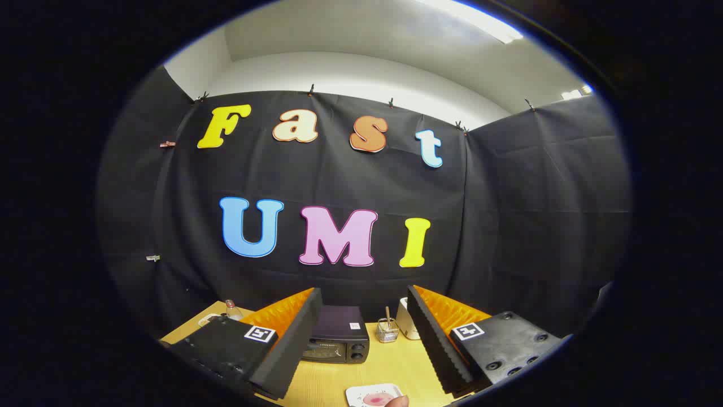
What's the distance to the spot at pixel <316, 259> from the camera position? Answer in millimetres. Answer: 810 millimetres or so.
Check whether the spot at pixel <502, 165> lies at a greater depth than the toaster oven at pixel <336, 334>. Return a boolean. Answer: true
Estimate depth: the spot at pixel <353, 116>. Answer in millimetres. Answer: Roughly 945 millimetres.
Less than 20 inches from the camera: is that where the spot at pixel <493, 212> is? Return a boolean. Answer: false
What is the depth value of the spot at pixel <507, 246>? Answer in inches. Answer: 31.2 inches, roughly.
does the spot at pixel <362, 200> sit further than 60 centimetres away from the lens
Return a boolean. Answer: true
